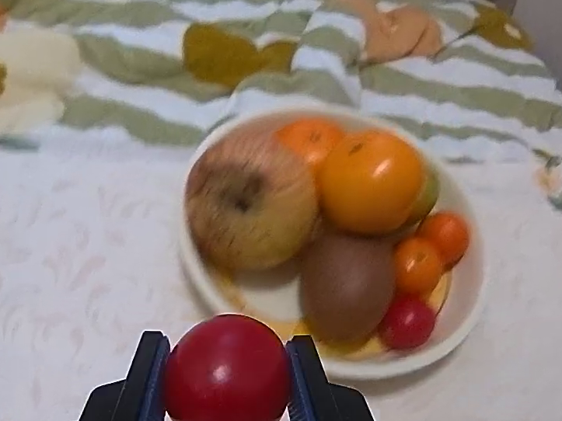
A grasp on the orange @ x=371, y=175 requires a jaw opening of about 5 cm.
Along the camera's viewing axis, the orange @ x=371, y=175 is 23 cm out.
The camera sees the small red tomato @ x=229, y=379 at a depth of 10 cm.
